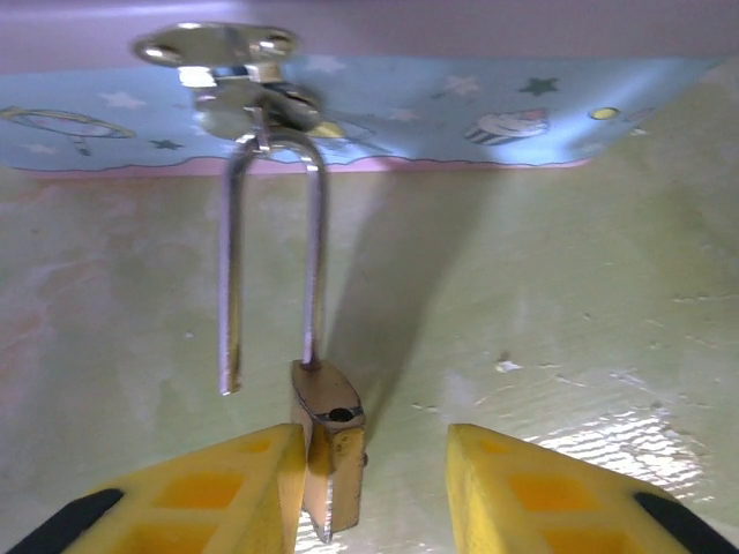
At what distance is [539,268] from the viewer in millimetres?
123

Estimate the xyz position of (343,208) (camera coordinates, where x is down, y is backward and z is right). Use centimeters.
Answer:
(-1.9, -12.6, -0.7)

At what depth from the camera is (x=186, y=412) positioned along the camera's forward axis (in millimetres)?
123

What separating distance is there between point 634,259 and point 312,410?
9.4 cm

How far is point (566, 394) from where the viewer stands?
0.394 feet

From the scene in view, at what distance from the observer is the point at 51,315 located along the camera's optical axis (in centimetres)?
12.7

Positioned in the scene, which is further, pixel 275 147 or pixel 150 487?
pixel 275 147

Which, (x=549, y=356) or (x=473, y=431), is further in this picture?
(x=549, y=356)

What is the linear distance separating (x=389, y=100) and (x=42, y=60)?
0.055 metres

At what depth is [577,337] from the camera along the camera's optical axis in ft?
0.397

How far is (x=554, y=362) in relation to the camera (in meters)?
0.121

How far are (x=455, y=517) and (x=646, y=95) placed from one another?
88mm

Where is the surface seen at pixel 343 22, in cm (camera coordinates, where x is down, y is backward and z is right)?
(-3.3, -5.9, -0.3)

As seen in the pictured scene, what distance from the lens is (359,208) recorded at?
0.412 feet

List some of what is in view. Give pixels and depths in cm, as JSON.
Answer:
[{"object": "cartoon tin", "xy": [461, 111], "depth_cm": 8.9}, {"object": "padlock", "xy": [329, 450], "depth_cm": 9.4}, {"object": "shackle", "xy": [313, 266], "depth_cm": 11.9}, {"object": "hasp", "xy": [219, 49], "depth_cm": 6.3}]

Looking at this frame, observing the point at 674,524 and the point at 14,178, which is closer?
the point at 674,524

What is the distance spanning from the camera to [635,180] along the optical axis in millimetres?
123
